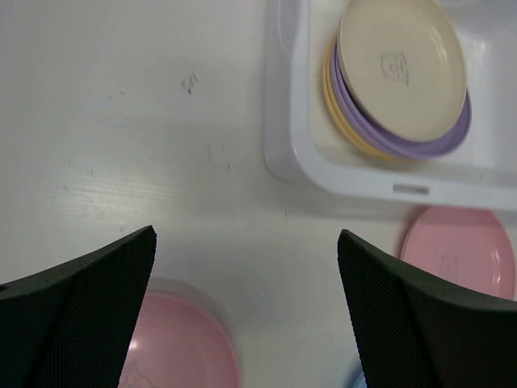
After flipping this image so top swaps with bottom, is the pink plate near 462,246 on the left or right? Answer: Right.
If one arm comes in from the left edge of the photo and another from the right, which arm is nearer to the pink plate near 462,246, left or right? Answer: Right.
